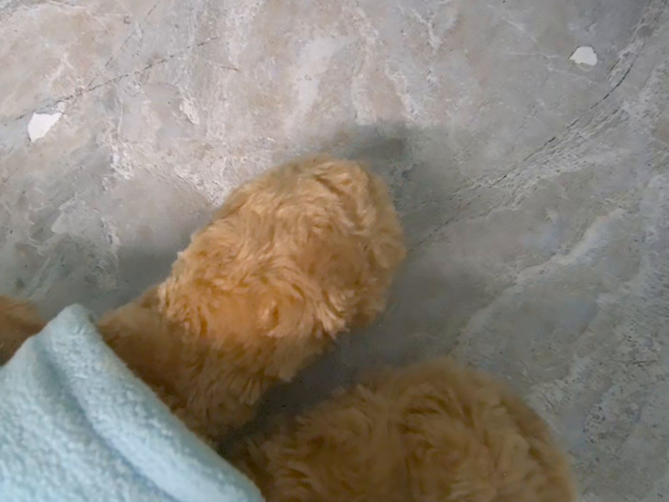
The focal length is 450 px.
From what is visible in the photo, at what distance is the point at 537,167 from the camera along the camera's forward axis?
188 millimetres

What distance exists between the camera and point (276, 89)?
8.14 inches

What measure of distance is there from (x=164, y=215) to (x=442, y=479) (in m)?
0.15

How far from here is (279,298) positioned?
0.13 metres

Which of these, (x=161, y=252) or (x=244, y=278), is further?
(x=161, y=252)

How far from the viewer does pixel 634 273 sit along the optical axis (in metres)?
0.18

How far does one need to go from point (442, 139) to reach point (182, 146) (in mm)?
114

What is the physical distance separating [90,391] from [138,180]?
13.4 centimetres

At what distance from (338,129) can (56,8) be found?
17.5 cm

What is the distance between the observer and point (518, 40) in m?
0.20

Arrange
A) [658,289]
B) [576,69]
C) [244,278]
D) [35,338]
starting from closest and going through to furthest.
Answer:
[35,338]
[244,278]
[658,289]
[576,69]

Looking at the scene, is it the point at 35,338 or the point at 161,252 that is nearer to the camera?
the point at 35,338

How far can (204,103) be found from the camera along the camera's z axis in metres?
0.21

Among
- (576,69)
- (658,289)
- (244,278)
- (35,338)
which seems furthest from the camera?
(576,69)

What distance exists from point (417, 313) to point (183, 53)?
159 mm

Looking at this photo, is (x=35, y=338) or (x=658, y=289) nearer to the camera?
(x=35, y=338)

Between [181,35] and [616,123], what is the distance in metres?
0.19

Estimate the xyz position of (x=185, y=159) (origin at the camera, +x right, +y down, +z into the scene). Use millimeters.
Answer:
(-70, -40, 204)

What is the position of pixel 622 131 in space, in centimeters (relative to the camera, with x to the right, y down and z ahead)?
(10.1, -3.9, 18.8)

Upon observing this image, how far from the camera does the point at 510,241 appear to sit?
18.2 cm

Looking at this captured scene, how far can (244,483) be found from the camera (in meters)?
0.08

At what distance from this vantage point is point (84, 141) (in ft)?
0.70

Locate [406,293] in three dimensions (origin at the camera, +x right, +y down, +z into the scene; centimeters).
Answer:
(2.6, 1.6, 18.2)
